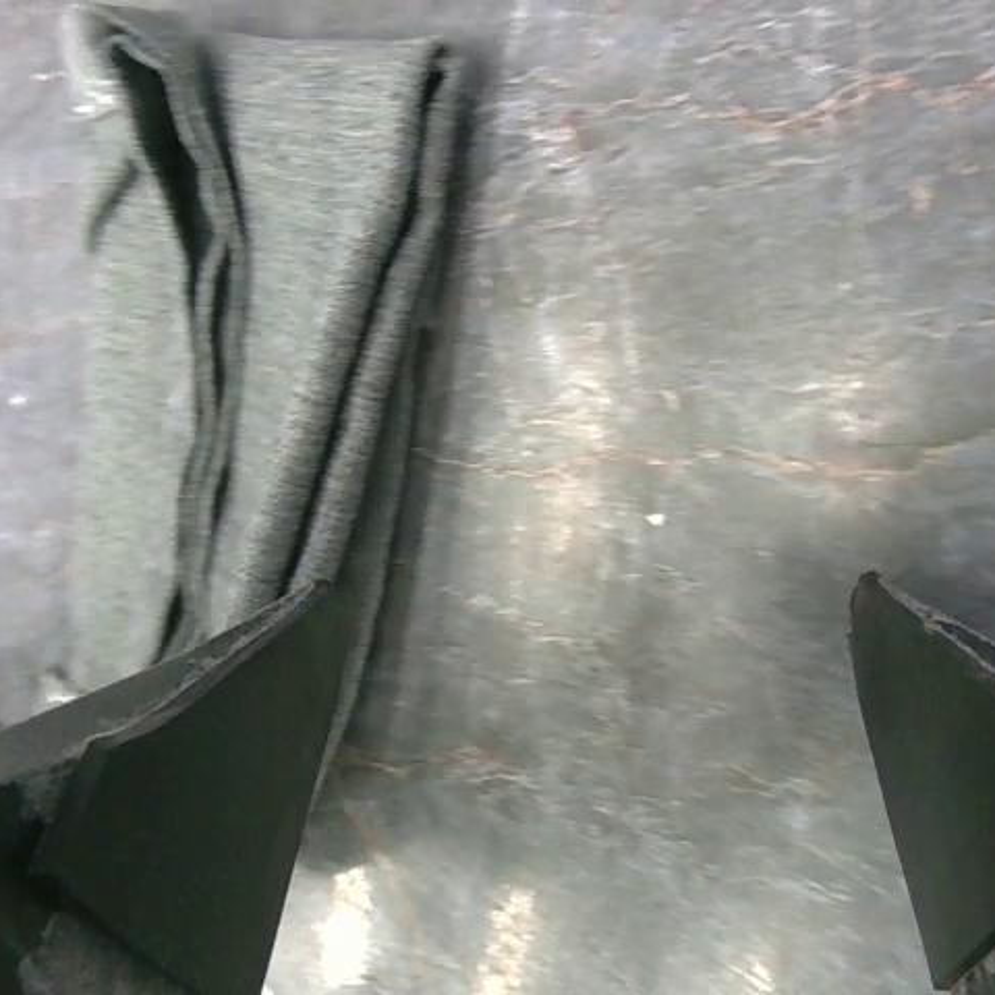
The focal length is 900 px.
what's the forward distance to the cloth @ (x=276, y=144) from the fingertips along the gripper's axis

147 mm

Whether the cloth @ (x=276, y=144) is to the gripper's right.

no

